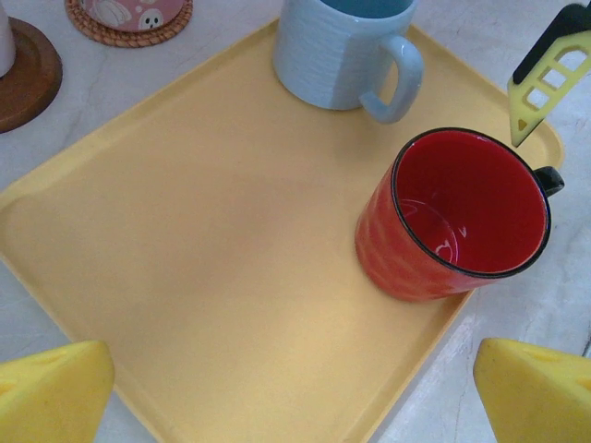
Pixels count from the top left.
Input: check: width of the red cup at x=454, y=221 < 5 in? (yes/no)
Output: Yes.
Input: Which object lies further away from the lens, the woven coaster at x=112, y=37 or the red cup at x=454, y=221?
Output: woven coaster
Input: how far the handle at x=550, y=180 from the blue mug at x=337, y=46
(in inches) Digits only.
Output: 6.3
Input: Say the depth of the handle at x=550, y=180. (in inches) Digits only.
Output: 8.4
